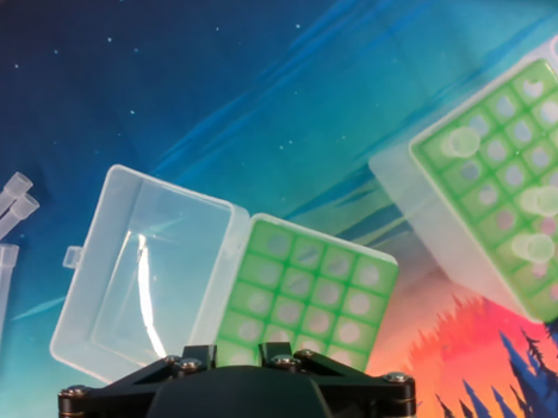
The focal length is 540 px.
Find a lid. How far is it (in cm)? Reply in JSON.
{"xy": [159, 255], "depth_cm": 42.9}
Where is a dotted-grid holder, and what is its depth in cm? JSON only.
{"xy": [527, 110], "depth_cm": 29.3}
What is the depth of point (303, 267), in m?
0.298
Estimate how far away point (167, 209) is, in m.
0.428
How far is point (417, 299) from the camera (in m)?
0.430
